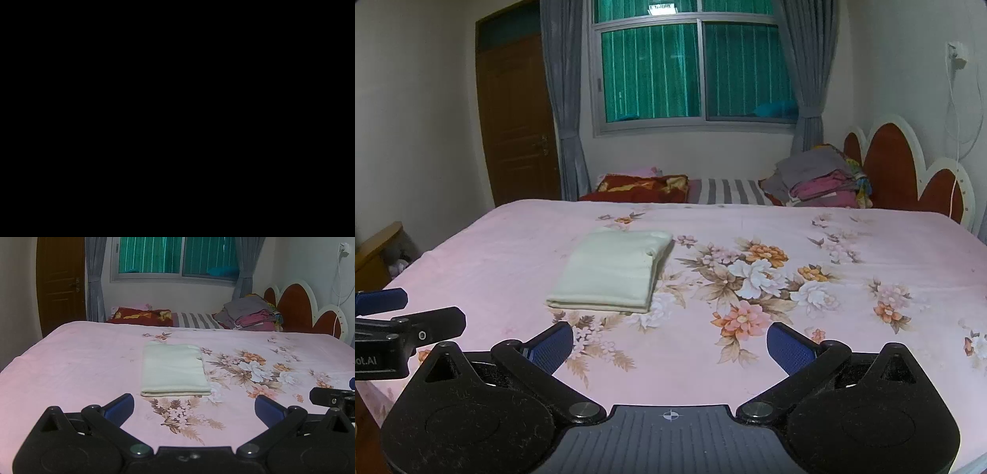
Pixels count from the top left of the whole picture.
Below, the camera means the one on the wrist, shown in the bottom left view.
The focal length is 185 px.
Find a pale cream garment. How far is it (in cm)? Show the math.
Pixel: (173, 369)
Edge pixels: (142, 369), (203, 369)
Size in the image = 203 − 142 = 61 px
True size ≈ 18.8 cm
Depth = focal length × true size ÷ size in the image = 185 × 18.8 ÷ 61 = 57.0 cm
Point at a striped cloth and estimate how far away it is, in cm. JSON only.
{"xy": [197, 320], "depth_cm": 198.3}
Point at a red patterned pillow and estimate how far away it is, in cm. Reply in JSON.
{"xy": [142, 314], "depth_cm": 169.0}
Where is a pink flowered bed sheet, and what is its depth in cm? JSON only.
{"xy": [75, 362], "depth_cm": 51.5}
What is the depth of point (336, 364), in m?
0.691
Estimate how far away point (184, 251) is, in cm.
202.3
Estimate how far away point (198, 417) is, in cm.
39.2
